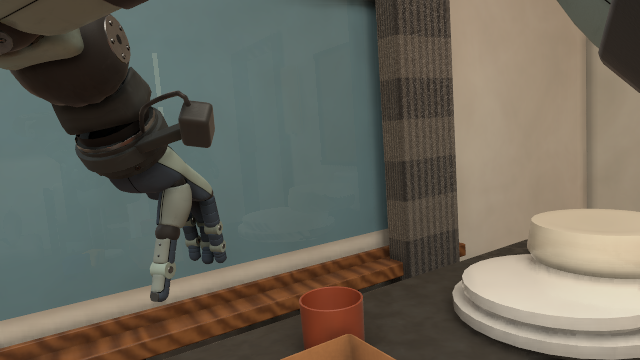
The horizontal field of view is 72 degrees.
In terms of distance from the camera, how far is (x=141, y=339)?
2.838ft

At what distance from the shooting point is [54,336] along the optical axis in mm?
839

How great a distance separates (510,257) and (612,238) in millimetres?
219

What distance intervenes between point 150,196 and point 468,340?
1.993 ft

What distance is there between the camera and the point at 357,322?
723mm

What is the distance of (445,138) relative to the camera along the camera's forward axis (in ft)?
4.166

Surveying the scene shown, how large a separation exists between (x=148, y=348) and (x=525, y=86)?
1544 millimetres

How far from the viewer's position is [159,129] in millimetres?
318

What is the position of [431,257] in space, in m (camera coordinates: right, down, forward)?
(0.321, 0.223, 1.264)

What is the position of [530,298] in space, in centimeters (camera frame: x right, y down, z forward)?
(35.6, 20.1, 74.2)

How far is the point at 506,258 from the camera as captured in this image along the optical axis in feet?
3.175

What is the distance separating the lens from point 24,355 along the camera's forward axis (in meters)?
0.813

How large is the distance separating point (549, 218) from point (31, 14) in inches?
39.87

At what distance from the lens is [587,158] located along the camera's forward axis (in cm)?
194.6

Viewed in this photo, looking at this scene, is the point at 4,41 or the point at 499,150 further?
the point at 499,150

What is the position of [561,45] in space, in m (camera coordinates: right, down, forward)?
(0.987, -0.550, 1.792)

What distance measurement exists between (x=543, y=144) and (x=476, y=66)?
50.1 centimetres

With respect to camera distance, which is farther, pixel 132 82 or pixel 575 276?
pixel 575 276

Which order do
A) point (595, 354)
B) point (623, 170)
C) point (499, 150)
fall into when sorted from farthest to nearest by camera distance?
point (623, 170) > point (499, 150) > point (595, 354)

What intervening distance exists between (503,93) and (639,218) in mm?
789

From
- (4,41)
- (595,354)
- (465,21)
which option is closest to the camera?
(4,41)

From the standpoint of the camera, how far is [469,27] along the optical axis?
1.480 m

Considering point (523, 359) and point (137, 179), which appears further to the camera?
point (523, 359)
